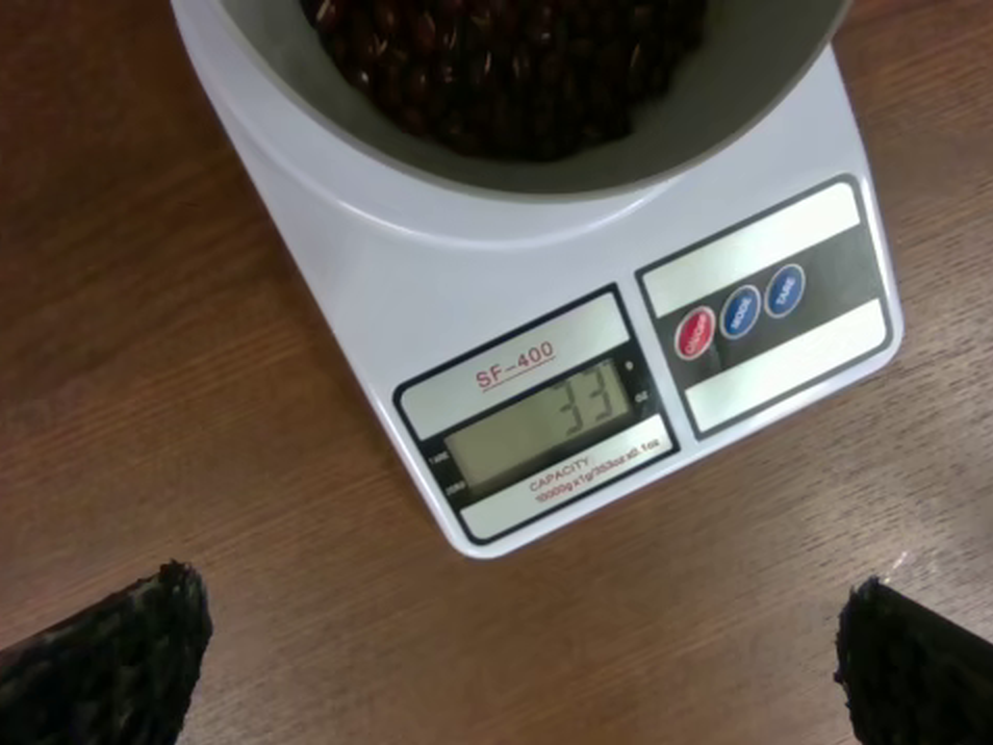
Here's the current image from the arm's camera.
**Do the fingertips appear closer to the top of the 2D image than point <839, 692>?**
Yes.

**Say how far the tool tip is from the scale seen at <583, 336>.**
Around 0.104 meters.

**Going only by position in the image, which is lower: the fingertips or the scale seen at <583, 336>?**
The fingertips.

